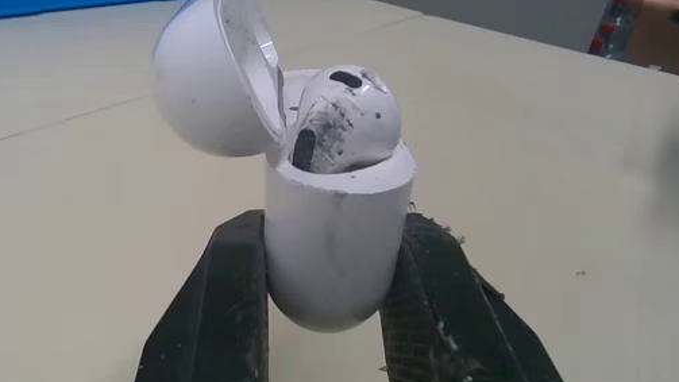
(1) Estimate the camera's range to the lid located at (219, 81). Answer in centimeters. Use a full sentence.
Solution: The depth of the lid located at (219, 81) is 6.4 centimeters.
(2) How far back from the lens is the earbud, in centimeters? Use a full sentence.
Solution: The earbud has a depth from the camera of 6.7 centimeters.
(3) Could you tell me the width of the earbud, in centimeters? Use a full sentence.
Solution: The span of the earbud from edge to edge is 1.3 centimeters.
